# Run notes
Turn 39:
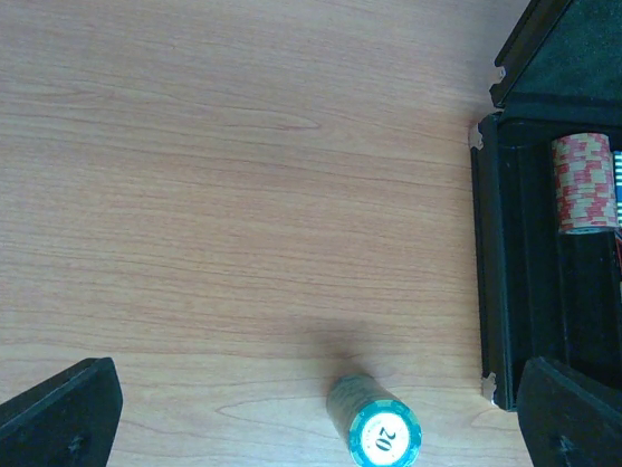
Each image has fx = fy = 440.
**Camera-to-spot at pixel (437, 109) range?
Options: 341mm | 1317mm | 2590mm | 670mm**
341mm

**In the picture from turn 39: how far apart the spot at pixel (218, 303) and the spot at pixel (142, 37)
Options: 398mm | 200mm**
200mm

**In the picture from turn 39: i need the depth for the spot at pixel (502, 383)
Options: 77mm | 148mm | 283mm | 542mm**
283mm

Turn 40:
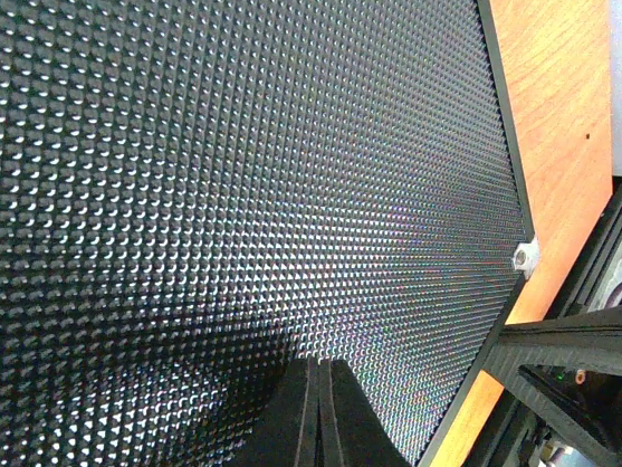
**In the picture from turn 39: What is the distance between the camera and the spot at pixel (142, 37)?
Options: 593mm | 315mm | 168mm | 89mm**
315mm

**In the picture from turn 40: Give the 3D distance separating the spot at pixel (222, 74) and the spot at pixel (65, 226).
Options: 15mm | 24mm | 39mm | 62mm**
39mm

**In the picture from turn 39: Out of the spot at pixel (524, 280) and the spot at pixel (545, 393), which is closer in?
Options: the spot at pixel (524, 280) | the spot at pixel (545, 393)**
the spot at pixel (545, 393)

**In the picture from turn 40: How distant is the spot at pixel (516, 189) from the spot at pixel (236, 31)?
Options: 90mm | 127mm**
127mm

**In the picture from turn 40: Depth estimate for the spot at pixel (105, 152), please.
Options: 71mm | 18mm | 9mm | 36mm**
71mm

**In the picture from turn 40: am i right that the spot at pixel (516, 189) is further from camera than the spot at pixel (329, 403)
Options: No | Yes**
Yes

